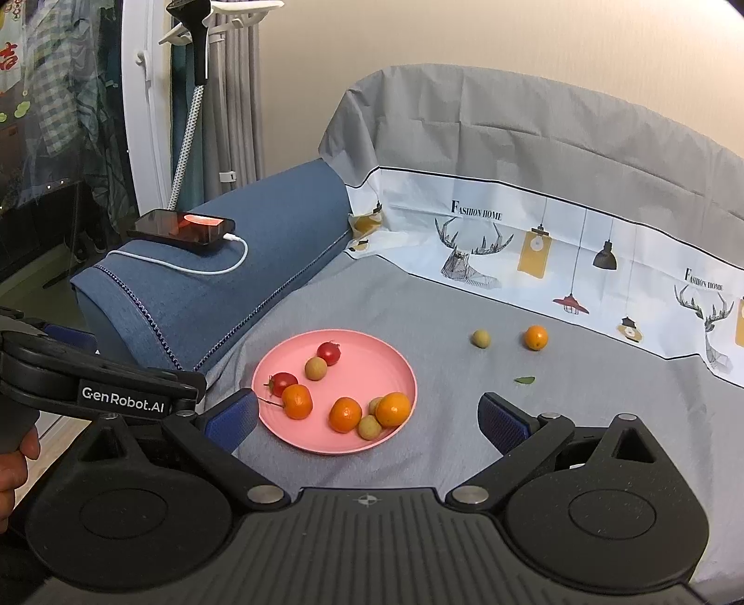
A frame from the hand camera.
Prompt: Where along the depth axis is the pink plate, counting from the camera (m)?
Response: 0.454 metres.

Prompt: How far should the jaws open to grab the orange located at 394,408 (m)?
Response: 0.040 metres.

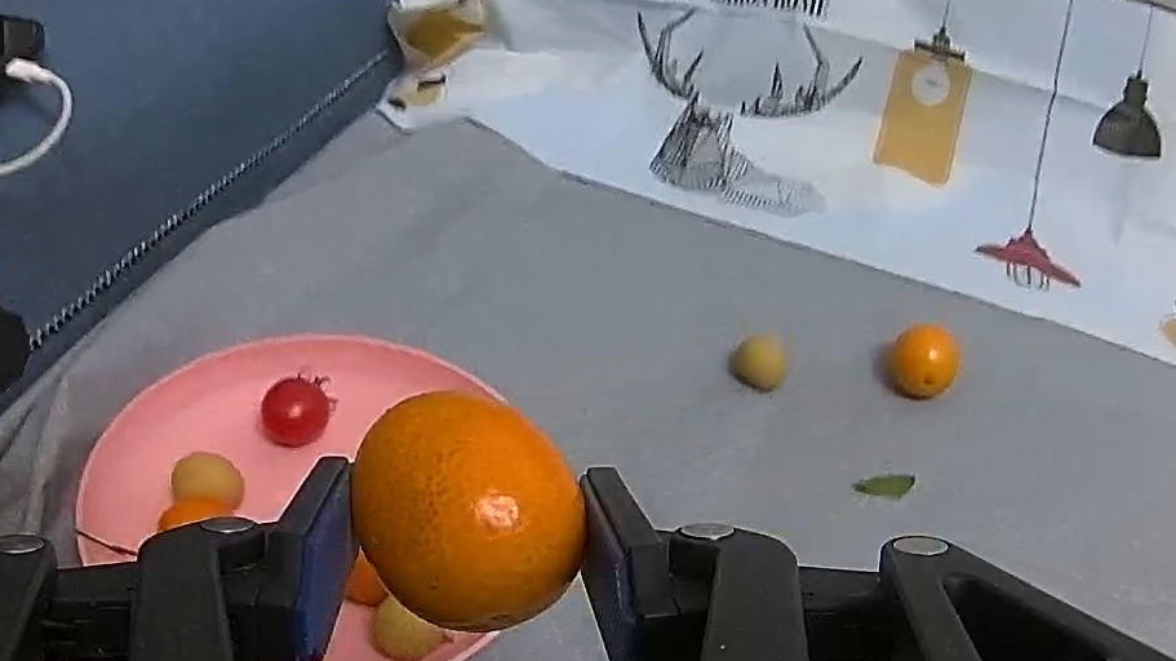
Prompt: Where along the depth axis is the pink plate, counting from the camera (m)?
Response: 0.437 metres.

